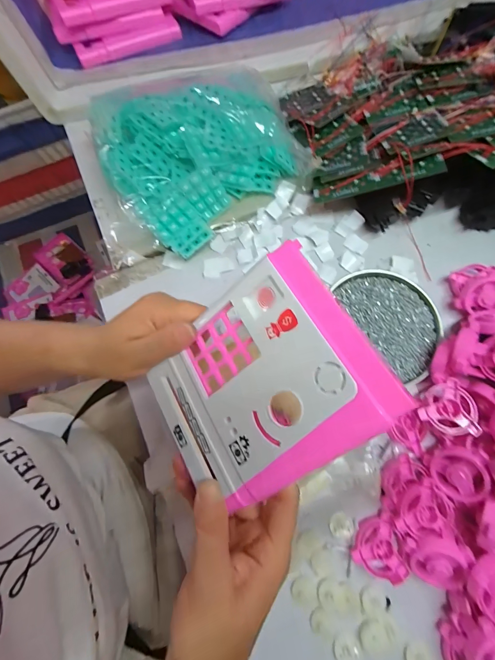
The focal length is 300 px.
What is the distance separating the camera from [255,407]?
198mm

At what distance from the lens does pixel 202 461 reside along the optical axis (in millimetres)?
224

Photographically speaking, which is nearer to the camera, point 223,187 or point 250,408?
point 250,408

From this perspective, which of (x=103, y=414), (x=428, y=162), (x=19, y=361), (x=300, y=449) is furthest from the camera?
(x=103, y=414)

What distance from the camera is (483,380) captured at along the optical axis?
299 mm

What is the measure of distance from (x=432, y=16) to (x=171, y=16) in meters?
0.406

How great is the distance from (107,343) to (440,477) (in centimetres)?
33.9

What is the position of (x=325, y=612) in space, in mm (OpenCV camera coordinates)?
(76, 266, 293)

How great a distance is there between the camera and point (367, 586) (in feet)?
0.990

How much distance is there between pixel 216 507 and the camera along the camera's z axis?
20.5 cm

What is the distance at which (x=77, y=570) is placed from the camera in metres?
0.219

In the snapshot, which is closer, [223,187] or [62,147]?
[223,187]

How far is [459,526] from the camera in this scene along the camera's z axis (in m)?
0.294

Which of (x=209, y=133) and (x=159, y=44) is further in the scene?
(x=159, y=44)

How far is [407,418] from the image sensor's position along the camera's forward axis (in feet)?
1.036

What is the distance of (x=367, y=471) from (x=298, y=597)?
5.28 inches

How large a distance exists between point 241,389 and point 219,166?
303 millimetres

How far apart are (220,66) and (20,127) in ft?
2.343

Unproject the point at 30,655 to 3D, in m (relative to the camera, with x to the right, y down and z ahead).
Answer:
(-0.110, 0.166, 0.171)

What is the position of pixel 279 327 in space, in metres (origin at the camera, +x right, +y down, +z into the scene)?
(0.022, -0.002, 0.191)

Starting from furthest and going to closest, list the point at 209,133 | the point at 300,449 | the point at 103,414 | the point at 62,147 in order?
the point at 62,147 → the point at 103,414 → the point at 209,133 → the point at 300,449

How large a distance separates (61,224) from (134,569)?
1222 mm

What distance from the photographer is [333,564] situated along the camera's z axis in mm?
305
